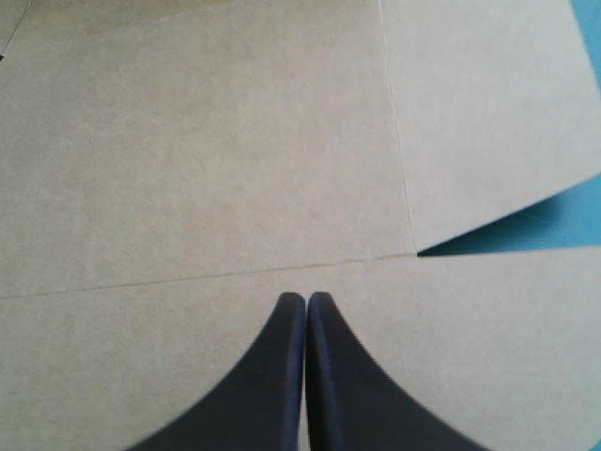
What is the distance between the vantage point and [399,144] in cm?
27.4

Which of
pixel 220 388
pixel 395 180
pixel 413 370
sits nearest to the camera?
pixel 220 388

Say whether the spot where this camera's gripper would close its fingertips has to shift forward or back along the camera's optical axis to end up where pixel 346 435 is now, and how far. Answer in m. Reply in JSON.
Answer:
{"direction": "back", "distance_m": 0.060}

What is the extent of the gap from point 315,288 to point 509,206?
0.113 m

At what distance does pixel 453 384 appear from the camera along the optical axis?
215 millimetres

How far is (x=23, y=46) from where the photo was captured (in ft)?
1.145

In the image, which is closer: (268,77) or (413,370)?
(413,370)

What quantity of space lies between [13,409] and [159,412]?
0.075 meters

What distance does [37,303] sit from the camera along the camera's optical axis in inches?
10.04

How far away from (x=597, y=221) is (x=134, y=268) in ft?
0.811

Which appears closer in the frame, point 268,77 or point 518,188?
point 518,188

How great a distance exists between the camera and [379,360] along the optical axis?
0.223 meters

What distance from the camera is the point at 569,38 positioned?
29.6 cm

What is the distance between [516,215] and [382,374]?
0.644 ft

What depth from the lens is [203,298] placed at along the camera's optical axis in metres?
0.246

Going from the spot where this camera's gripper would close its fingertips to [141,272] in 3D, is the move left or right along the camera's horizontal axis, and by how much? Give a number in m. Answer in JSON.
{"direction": "left", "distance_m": 0.088}

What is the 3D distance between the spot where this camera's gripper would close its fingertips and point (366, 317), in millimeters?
117

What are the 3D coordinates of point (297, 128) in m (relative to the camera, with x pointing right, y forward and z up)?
(-0.001, 0.287, 0.047)

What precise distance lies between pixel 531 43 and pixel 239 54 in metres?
0.189

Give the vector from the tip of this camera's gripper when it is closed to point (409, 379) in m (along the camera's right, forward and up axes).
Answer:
(0.050, 0.095, -0.050)

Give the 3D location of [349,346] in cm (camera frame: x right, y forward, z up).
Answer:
(1.0, 9.1, -2.8)

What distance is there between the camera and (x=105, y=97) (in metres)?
0.316

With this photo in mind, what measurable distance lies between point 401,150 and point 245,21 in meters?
0.151

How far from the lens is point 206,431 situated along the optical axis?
6.3 cm

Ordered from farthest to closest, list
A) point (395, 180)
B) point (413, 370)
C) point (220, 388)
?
1. point (395, 180)
2. point (413, 370)
3. point (220, 388)

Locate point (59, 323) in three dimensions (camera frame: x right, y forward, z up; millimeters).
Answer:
(-127, 248, -64)

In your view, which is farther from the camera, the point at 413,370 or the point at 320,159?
the point at 320,159
